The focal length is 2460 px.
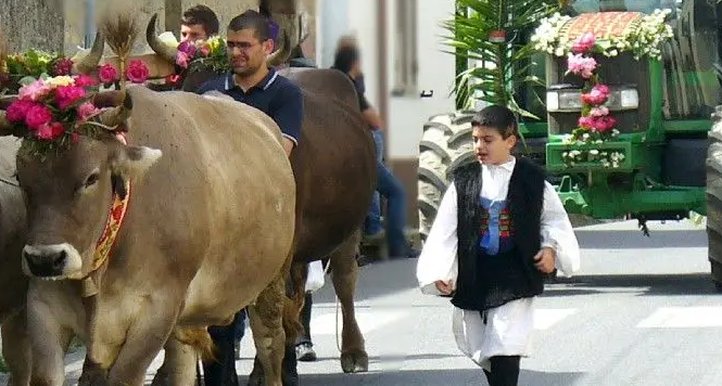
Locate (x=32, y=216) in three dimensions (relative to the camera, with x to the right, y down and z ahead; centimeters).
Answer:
(-125, 9, 938)

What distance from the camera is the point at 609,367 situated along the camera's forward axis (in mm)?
14165

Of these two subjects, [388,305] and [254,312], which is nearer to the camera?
[254,312]

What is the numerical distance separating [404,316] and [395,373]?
377 cm

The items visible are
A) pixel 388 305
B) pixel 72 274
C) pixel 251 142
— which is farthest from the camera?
pixel 388 305

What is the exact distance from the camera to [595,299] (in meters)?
18.6

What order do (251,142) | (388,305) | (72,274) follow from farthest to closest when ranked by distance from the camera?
1. (388,305)
2. (251,142)
3. (72,274)

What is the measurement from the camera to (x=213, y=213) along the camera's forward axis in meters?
10.2

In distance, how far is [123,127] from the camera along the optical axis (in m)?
9.57

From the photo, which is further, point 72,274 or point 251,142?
point 251,142

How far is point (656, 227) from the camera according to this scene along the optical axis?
29.4 m

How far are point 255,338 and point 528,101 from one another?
8913mm

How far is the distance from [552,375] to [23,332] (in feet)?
14.5

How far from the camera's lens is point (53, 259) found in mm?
9052

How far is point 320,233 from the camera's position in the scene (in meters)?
12.6

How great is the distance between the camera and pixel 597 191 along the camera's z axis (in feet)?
62.9

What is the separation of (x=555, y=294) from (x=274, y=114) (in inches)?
314

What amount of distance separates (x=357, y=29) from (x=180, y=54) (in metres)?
17.3

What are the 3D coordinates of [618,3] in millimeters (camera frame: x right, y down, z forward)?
(2037, -1500, 19457)

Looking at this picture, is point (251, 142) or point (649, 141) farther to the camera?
point (649, 141)

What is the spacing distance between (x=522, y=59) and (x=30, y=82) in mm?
10483

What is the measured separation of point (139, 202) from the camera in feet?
32.0

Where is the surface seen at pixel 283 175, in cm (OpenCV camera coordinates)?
(-35, -8, 1125)
